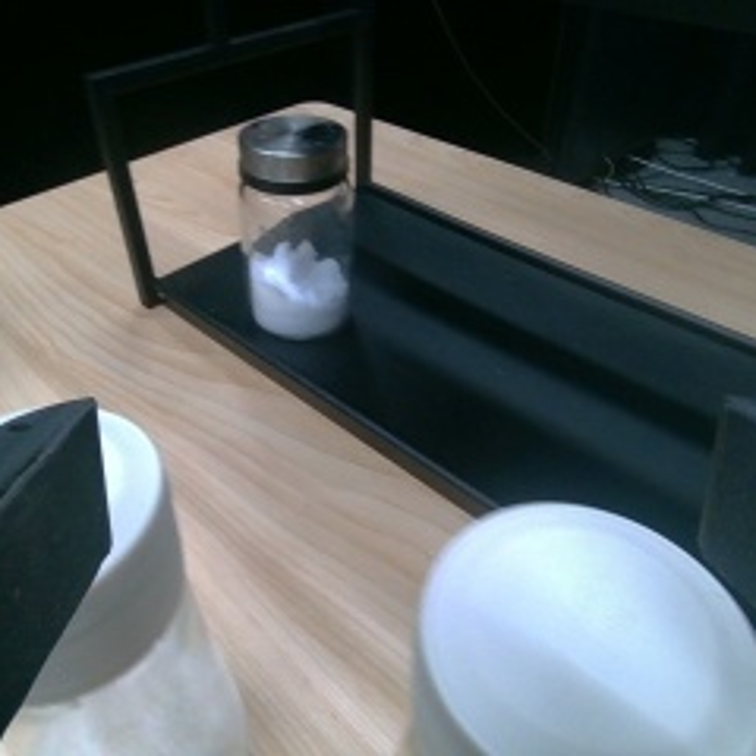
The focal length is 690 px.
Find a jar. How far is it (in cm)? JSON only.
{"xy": [297, 240], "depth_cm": 33.3}
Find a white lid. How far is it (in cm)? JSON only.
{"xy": [590, 653], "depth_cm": 10.8}
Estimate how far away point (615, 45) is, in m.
1.78
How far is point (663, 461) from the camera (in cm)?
30.3
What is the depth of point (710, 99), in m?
2.16
